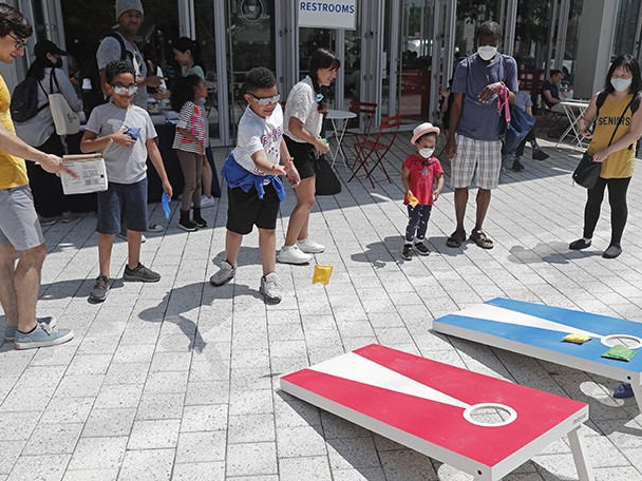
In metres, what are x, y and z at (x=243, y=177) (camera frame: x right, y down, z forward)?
(-0.56, -0.45, 4.39)

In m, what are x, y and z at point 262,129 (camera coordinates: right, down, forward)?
(-0.41, -0.77, 4.23)

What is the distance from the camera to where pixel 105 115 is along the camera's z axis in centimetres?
457

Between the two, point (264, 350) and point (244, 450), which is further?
point (264, 350)

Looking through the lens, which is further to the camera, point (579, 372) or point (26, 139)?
point (26, 139)

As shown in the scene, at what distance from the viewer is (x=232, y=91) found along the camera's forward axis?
1104 cm

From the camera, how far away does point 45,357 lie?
3783mm

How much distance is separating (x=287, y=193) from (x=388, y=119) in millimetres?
1739

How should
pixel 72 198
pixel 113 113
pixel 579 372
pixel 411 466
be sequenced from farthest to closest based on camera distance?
pixel 72 198 → pixel 113 113 → pixel 579 372 → pixel 411 466

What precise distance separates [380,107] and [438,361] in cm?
979

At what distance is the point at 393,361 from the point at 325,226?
3.31 m

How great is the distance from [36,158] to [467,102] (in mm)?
3777

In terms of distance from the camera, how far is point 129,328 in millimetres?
4165

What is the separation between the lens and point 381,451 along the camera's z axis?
9.48 feet

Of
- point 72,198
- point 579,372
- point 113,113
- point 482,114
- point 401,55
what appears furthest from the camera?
point 401,55

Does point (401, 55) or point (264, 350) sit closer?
point (264, 350)

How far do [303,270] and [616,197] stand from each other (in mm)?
2983

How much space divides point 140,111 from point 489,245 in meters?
3.42

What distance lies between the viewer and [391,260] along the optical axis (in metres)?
5.59

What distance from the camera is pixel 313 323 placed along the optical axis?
427 centimetres

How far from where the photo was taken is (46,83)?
5.75 meters

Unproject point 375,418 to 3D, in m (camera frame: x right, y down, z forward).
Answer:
(0.25, 0.83, 2.83)

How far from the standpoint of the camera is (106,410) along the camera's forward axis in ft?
10.6
